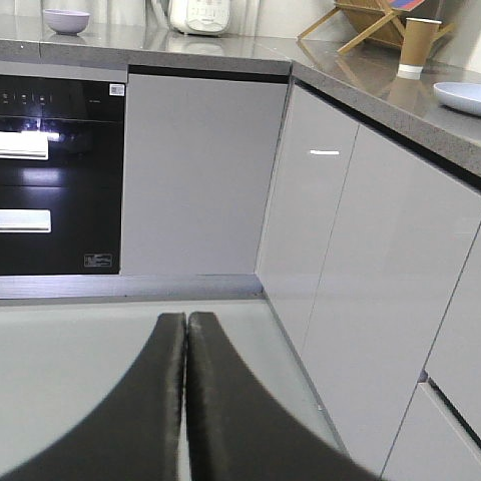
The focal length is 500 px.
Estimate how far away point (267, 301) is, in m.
1.788
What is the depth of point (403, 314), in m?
0.891
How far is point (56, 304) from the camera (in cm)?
167.7
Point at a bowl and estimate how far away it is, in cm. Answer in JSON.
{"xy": [67, 22], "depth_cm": 141.7}
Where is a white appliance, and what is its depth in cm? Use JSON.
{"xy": [201, 17], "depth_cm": 172.5}
